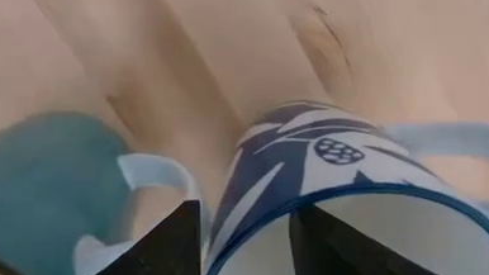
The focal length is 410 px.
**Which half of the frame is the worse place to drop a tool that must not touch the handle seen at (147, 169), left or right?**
Left

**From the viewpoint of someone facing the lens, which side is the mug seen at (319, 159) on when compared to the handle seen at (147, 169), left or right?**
Left

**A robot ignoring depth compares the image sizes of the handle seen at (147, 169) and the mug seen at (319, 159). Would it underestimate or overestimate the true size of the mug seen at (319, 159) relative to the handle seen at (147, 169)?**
Overestimate

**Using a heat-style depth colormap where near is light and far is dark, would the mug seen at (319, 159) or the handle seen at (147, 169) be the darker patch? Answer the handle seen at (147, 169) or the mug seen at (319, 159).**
The handle

